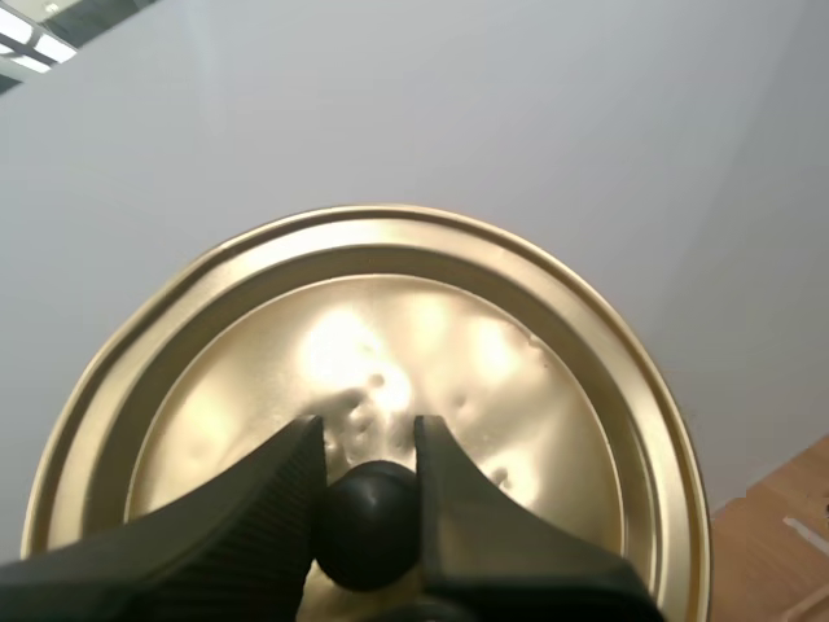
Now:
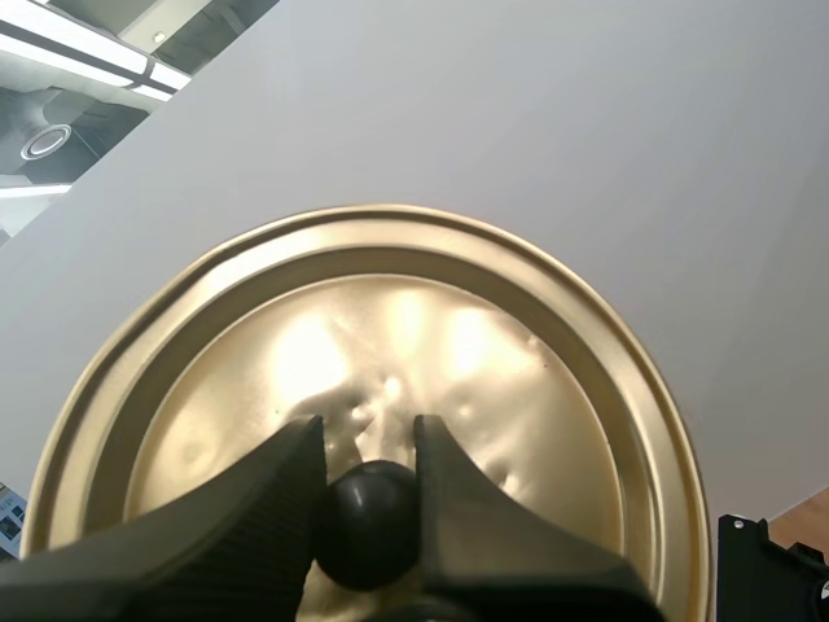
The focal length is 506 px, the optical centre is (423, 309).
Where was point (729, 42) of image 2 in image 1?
[633, 106]
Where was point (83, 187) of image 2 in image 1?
out of view
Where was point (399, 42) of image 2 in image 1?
[313, 58]
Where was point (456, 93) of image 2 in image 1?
[370, 120]
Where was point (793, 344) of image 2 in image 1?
[674, 392]
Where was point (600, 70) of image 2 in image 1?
[515, 115]
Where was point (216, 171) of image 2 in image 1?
[88, 172]
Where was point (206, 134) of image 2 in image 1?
[78, 128]
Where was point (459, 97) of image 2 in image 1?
[372, 124]
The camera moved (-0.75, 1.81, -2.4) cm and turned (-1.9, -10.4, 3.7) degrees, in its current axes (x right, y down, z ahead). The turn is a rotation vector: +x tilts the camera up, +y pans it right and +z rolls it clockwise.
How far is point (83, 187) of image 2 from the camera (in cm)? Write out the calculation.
Match in image 1: out of view, so can't triangulate
Depth by eye ≈ 44.1 cm
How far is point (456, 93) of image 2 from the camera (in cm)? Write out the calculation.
Match in image 1: (370, 120)
Lens distortion: small
Without the rotation = (370, 120) rotated by (1.9, 10.4, -3.7) degrees = (449, 102)
Parallax in y = 102 - 93 = 9 px, too small to triangulate
Depth by eye ≈ 44.8 cm
